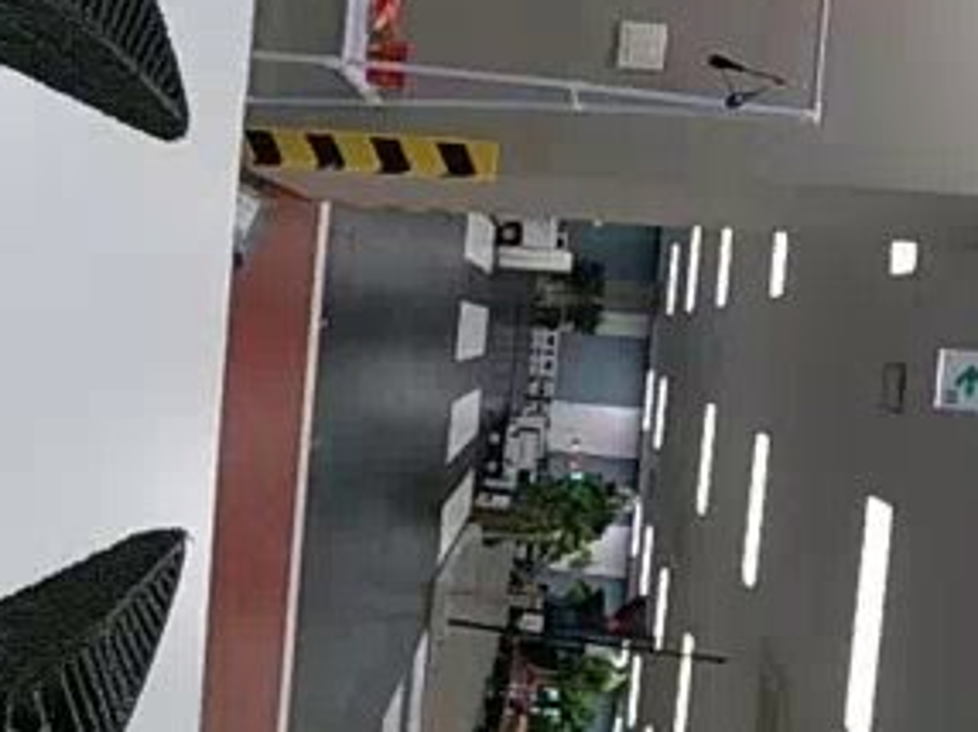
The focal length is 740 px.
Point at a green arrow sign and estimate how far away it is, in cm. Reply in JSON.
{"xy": [969, 381], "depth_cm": 274.8}
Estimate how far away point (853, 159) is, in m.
1.907
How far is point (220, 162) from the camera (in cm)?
50.2
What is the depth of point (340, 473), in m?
3.812
